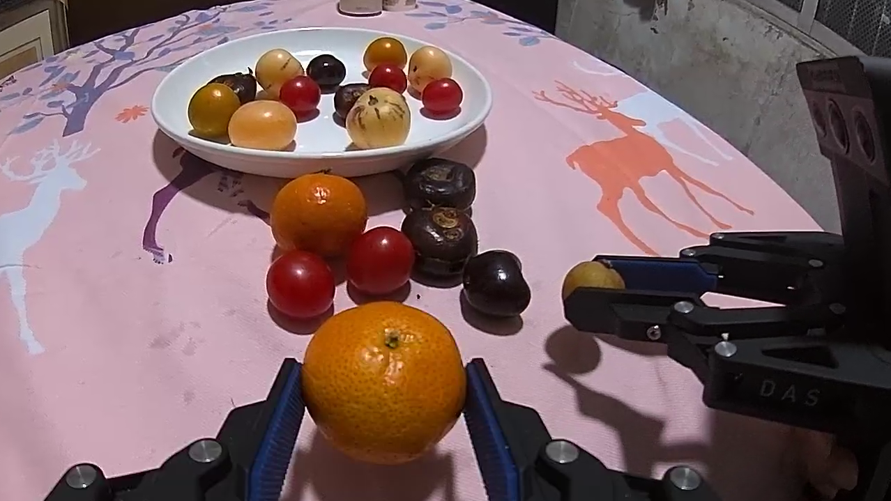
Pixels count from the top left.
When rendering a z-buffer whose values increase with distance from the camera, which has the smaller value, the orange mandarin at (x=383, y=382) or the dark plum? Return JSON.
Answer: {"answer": "the orange mandarin"}
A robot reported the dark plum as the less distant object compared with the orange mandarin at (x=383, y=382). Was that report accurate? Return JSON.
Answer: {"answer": "no"}
